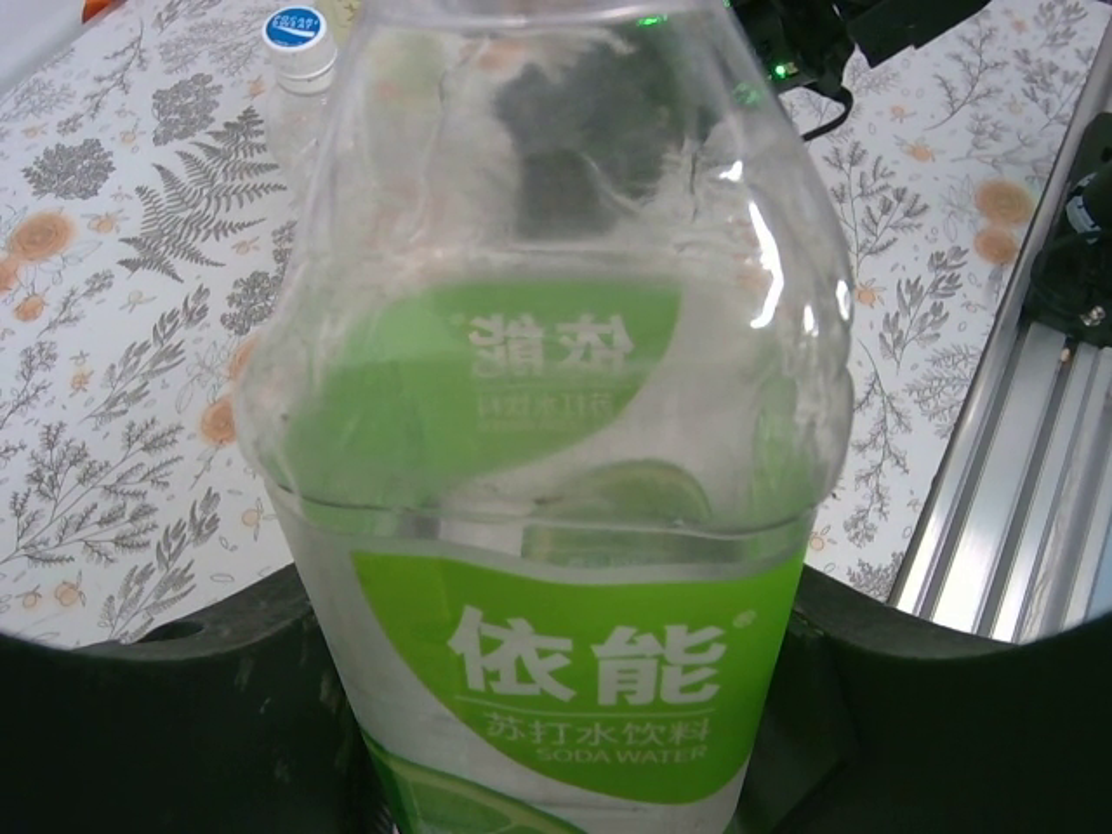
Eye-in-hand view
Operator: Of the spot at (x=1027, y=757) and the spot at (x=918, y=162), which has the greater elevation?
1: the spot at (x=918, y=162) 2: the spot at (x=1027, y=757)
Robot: 2
